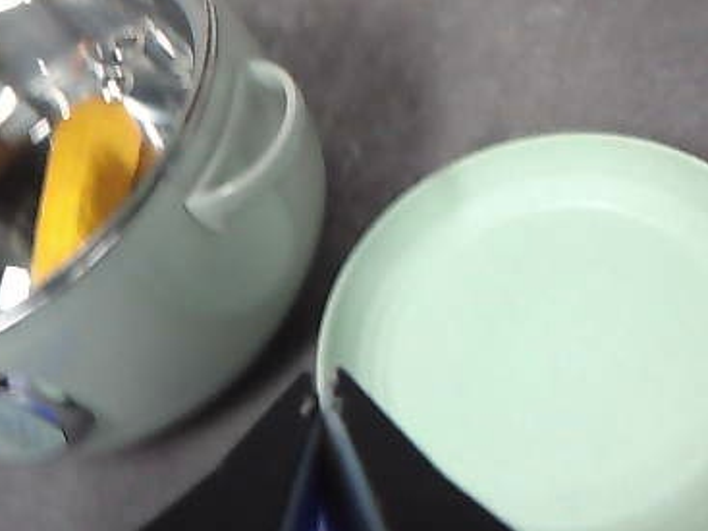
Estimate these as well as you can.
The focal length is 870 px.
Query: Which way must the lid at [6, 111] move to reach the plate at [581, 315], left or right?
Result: Right.
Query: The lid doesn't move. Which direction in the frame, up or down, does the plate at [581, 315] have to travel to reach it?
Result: Up.
